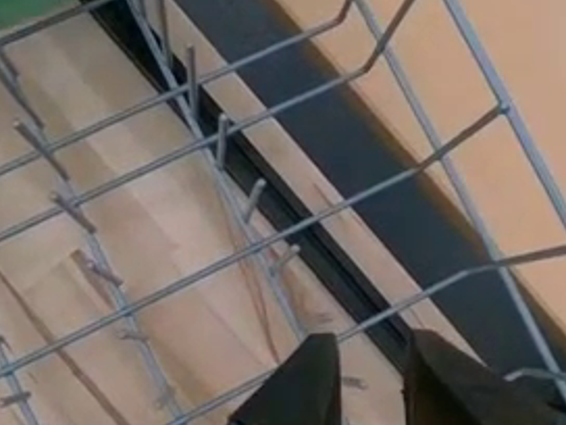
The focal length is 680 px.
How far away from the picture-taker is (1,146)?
0.41 meters

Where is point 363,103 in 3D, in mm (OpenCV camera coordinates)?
(52, -70, 446)

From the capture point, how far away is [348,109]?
0.44 metres

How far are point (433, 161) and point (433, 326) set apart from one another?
0.334 feet

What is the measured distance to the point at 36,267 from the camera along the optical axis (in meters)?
0.40

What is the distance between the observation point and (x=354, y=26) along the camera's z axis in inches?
17.89

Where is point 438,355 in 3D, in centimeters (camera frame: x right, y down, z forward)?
(2.2, 2.0, 9.4)

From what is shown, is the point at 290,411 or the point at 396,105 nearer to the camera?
the point at 290,411

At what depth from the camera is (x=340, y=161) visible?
0.44 m

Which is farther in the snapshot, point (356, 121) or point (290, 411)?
point (356, 121)

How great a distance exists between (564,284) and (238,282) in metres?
0.21

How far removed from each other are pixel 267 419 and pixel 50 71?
1.285 ft

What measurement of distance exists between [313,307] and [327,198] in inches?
2.68

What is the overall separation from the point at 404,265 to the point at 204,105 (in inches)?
6.32

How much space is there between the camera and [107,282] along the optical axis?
36.6 centimetres

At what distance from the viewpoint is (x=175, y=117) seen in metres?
0.43

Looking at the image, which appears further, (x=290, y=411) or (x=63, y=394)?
(x=63, y=394)

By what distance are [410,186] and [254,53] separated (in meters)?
0.13

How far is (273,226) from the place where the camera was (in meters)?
0.42

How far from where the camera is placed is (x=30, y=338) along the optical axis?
0.40 m

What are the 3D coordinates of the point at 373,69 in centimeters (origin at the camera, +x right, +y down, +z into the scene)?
(5.9, -9.2, 45.0)
